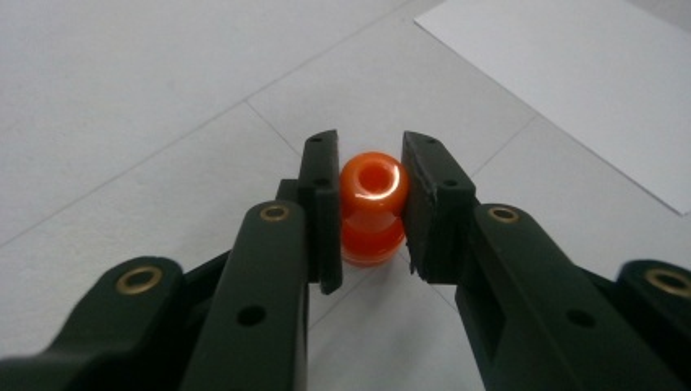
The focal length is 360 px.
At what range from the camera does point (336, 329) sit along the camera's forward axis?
11.2cm

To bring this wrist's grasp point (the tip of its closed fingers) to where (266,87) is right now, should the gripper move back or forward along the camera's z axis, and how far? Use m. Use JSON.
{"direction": "forward", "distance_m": 0.050}

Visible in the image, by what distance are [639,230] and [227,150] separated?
0.532 feet

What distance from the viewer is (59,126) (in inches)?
5.62

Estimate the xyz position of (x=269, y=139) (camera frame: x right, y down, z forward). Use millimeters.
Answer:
(-31, -23, 144)

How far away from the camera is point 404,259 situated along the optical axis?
124mm

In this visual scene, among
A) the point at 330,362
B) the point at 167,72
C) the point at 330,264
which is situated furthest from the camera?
the point at 167,72

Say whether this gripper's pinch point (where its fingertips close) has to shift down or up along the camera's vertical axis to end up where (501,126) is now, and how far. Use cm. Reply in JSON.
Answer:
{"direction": "up", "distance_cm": 2.6}

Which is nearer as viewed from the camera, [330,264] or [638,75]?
[330,264]

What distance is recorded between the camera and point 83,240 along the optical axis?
121mm

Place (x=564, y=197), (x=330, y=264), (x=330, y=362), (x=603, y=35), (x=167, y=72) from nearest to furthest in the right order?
1. (x=330, y=264)
2. (x=330, y=362)
3. (x=564, y=197)
4. (x=167, y=72)
5. (x=603, y=35)

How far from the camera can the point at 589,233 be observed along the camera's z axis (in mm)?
132

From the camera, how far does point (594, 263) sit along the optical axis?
0.127m

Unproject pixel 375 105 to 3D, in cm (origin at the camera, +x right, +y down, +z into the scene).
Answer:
(1.3, -4.0, 15.6)

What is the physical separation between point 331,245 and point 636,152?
14.6cm

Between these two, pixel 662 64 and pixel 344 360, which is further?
pixel 662 64

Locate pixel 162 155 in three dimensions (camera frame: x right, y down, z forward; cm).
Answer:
(-7.2, -1.6, 13.8)

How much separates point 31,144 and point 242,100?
0.272ft

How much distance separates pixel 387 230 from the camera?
108mm

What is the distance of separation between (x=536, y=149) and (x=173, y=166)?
148 mm

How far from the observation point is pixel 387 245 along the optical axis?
0.108 metres

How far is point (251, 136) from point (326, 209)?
77mm

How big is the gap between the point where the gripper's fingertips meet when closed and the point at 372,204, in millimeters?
11

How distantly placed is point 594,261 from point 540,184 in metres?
0.033

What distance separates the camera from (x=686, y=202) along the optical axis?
13.9 centimetres

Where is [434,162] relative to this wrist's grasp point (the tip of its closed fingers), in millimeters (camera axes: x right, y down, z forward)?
(19, -4, -14)
